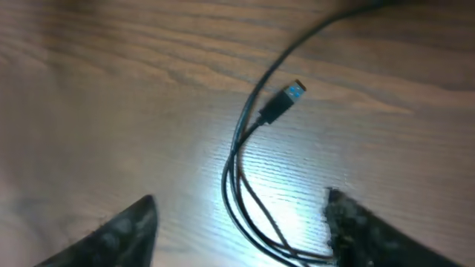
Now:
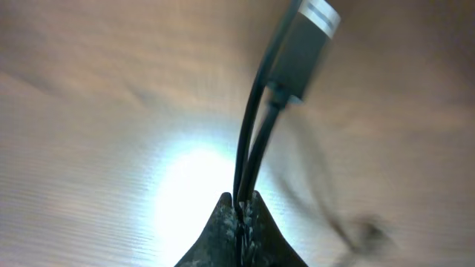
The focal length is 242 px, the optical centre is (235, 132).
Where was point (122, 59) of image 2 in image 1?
[169, 51]
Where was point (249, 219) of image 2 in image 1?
on the gripper
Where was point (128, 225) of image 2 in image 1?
[168, 181]
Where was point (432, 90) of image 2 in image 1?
[435, 78]
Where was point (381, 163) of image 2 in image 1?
[381, 146]
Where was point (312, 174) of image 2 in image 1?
[316, 151]
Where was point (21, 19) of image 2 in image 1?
[106, 24]
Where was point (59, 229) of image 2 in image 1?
[121, 179]
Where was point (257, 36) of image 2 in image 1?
[272, 31]
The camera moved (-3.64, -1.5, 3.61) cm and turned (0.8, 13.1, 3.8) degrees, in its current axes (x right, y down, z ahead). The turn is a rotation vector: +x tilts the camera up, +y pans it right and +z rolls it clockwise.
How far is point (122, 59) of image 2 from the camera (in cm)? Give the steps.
In image 1: (169, 51)
Lens distortion: small
Without the rotation = (169, 51) rotated by (-0.8, -13.1, -3.8) degrees = (99, 54)
Parallax in x = 99 - 122 = -23 px
Pixels from centre = 99 - 235 = -136 px
Depth = (focal length * move right - pixels from centre * move ahead) / parallax = (242 * (-3.64) - (-136) * 3.61) / (-23) = (-880.88 - (-490.96)) / (-23) = -389.92 / (-23) = 17.0 cm
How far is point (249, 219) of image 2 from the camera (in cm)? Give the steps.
In image 1: it moves with the camera, so can't triangulate
Estimated depth: about 7.3 cm
